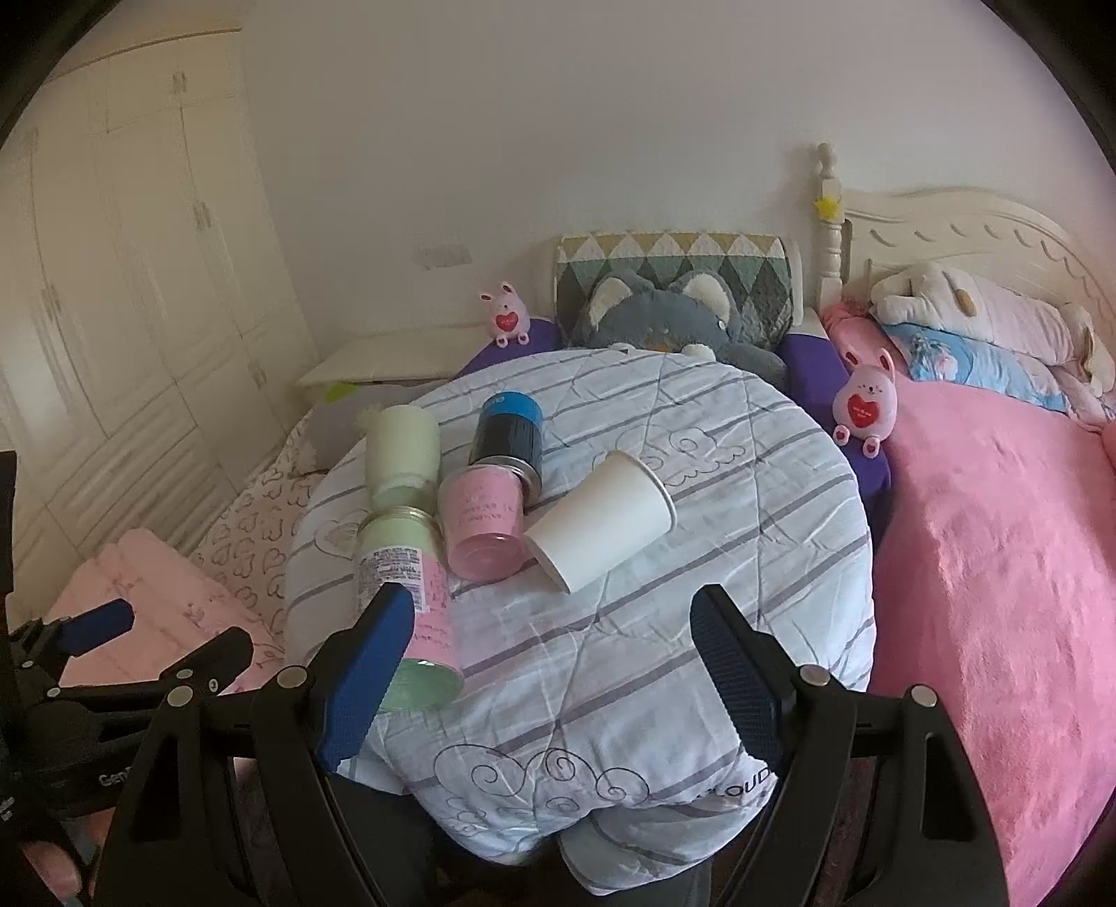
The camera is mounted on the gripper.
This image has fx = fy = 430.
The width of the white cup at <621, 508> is 2.3 inches.
